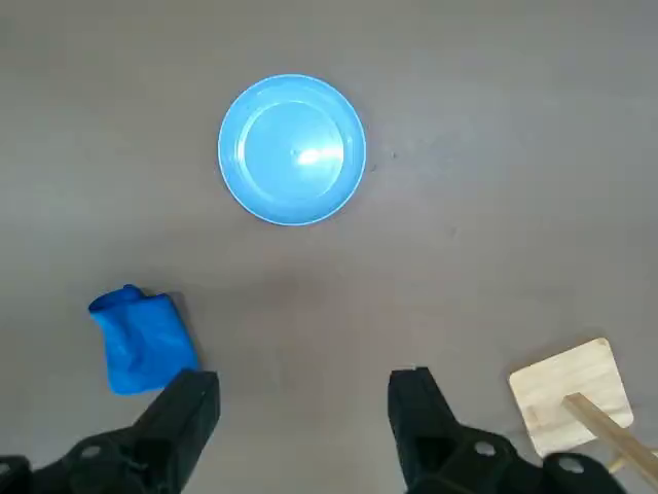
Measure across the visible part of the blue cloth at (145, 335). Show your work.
Physical span ≈ 11.1 cm
Edges: (105, 349), (182, 323)
Apparent span = √((182 − 105)² + (349 − 323)²) = 81 px
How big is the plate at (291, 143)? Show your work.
Physical span ≈ 19.7 cm
Edges: (291, 74), (291, 224)
Apparent span = 224 − 74 = 150 px
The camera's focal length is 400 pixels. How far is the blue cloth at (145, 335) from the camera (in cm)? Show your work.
Distance = focal length × physical span / apparent span = 400 × 11.1 / 81 = 54.8 cm
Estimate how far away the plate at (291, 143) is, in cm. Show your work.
Distance = focal length × physical span / apparent span = 400 × 19.7 / 150 = 52.5 cm
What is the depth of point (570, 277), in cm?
58.7
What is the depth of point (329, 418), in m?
0.625
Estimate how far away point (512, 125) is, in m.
0.547
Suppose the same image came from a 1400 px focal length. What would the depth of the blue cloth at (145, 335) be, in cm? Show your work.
Distance = focal length × physical span / apparent span = 1400 × 11.1 / 81 = 191.9 cm
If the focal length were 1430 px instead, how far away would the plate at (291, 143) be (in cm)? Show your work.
Distance = focal length × physical span / apparent span = 1430 × 19.7 / 150 = 187.8 cm
